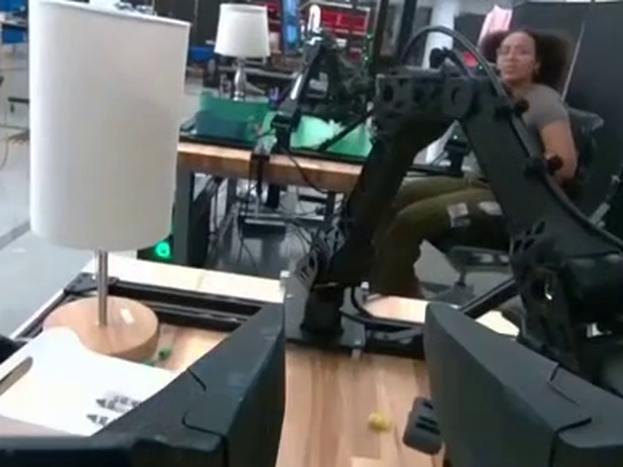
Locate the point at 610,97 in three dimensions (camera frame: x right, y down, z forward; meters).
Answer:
(1.893, -0.861, 3.282)

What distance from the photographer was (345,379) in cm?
68.8

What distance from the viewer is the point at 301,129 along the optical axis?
2.077 metres

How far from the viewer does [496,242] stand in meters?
2.044

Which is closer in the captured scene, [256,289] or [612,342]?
[612,342]

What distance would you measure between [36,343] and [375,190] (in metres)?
0.415

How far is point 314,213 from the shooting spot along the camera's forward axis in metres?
3.134

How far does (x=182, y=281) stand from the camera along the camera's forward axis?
85.5 cm

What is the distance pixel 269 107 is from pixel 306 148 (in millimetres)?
321

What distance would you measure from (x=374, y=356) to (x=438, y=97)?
1.296ft

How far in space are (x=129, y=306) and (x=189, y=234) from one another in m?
1.453

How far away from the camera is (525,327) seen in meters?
0.396

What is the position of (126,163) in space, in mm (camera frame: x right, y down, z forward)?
(-193, -73, 543)

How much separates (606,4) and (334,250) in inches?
149.07

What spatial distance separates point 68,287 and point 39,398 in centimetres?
25.4

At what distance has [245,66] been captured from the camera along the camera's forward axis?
255.9 cm

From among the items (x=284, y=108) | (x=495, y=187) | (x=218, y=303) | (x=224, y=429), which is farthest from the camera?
(x=284, y=108)

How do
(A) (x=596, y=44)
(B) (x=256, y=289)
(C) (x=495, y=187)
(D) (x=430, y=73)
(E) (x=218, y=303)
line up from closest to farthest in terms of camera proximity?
(C) (x=495, y=187)
(D) (x=430, y=73)
(E) (x=218, y=303)
(B) (x=256, y=289)
(A) (x=596, y=44)

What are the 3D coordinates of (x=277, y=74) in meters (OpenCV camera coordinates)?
(-0.172, -0.806, 2.662)

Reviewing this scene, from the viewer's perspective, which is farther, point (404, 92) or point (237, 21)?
point (237, 21)

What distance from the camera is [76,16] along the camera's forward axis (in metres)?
0.473

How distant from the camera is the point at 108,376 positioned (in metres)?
0.577

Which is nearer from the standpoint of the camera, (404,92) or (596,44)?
(404,92)
